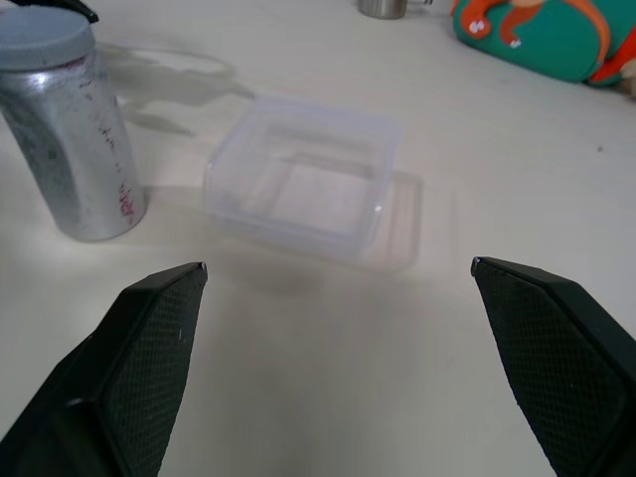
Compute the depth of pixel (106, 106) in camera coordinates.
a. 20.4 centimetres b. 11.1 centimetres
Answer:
a. 20.4 centimetres
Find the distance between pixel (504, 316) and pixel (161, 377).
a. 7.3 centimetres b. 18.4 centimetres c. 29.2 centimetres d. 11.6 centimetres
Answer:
a. 7.3 centimetres
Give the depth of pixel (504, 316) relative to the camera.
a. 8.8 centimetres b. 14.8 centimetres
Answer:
a. 8.8 centimetres
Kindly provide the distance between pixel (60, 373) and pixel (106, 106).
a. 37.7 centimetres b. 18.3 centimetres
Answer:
b. 18.3 centimetres
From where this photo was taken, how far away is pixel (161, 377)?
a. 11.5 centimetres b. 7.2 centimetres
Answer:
b. 7.2 centimetres
